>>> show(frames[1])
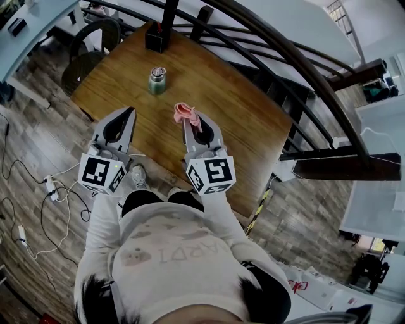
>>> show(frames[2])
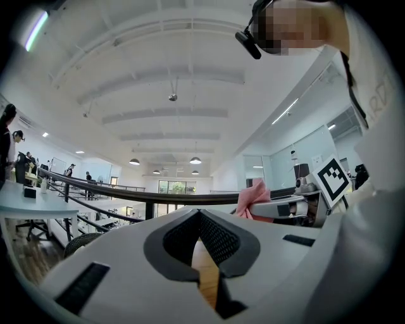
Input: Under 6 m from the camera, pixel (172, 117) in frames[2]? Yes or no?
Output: Yes.
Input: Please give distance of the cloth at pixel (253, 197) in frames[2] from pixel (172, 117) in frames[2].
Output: 4.06 m.
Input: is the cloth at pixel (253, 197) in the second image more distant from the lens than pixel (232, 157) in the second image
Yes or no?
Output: No.
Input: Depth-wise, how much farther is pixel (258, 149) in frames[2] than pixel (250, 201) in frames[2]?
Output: 3.85 m.
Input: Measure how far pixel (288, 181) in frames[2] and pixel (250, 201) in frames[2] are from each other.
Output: 4.20 m.
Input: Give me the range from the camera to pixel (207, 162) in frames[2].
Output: 7.00 m.
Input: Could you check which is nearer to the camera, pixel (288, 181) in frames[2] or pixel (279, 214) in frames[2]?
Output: Pixel (279, 214) in frames[2].
